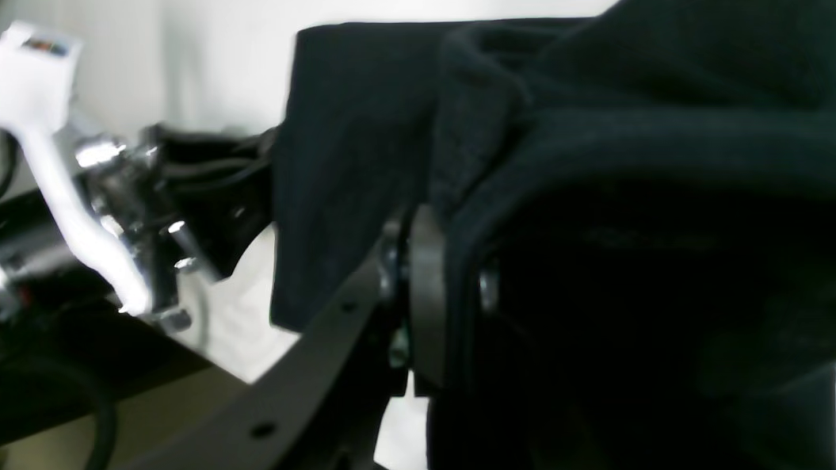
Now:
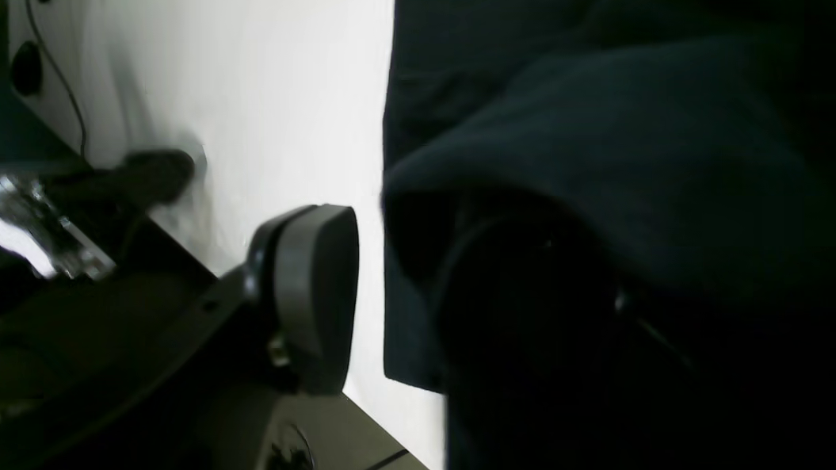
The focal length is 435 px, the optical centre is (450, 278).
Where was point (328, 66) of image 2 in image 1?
[242, 97]
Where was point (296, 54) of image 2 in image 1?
[211, 86]
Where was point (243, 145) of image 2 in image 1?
hidden
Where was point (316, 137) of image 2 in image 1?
hidden
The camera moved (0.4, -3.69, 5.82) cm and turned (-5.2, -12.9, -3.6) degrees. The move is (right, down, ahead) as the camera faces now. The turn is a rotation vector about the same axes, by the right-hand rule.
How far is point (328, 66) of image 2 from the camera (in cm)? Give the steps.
In image 1: (242, 97)
Lens distortion: small
Corrected for the turn = (242, 97) rotated by (5.2, 12.9, 3.6) degrees = (358, 55)
Parallax in x = 358 - 328 = 30 px
Pixels from centre = 358 - 450 = -92 px
Depth = (focal length · move right - pixels from centre · move ahead) / parallax = (435 · 0.4 - (-92) · 5.82) / 30 = (174 - (-535.44)) / 30 = 709.44 / 30 = 23.6 cm
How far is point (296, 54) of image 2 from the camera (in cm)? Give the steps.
In image 1: (211, 86)
Lens distortion: small
Corrected for the turn = (211, 86) rotated by (5.2, 12.9, 3.6) degrees = (331, 45)
Parallax in x = 331 - 296 = 35 px
Pixels from centre = 331 - 450 = -119 px
Depth = (focal length · move right - pixels from centre · move ahead) / parallax = (435 · 0.4 - (-119) · 5.82) / 35 = (174 - (-692.58)) / 35 = 866.58 / 35 = 24.8 cm
